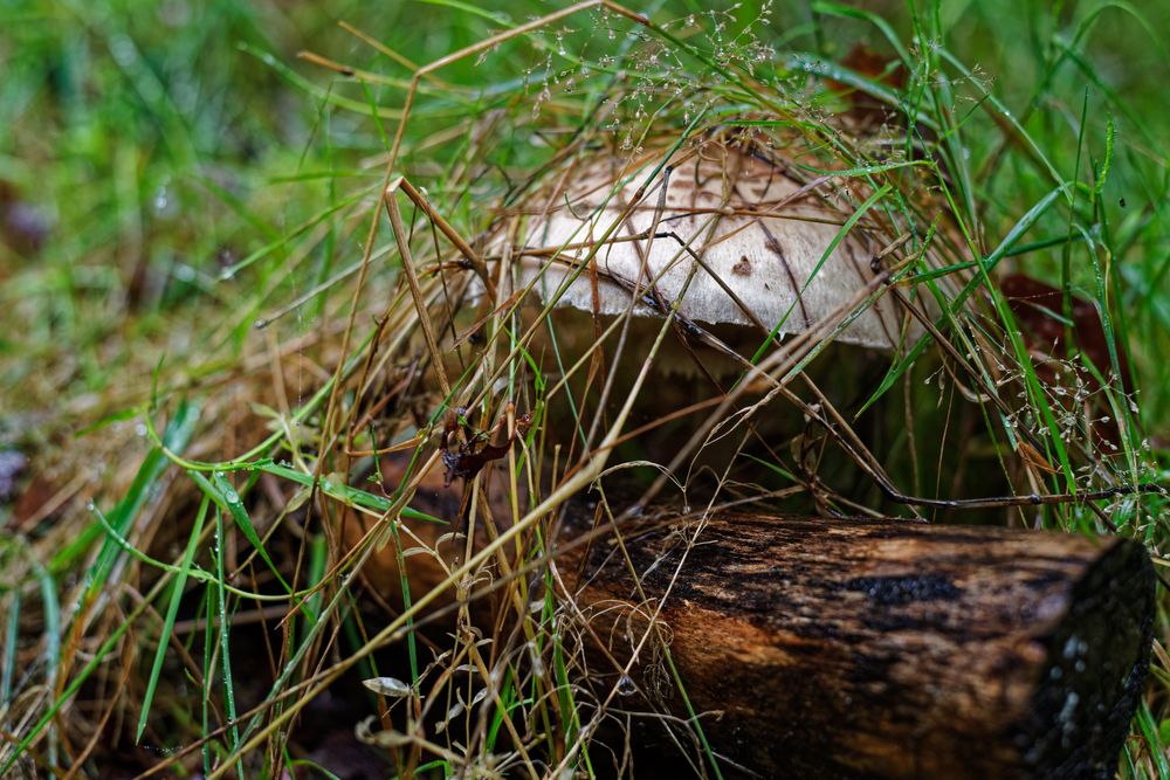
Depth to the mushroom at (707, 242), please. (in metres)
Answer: Approximately 0.360 m
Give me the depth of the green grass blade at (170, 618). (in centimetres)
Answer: Approximately 36.0 cm
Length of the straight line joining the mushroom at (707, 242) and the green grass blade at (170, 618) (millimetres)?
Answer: Approximately 196 mm
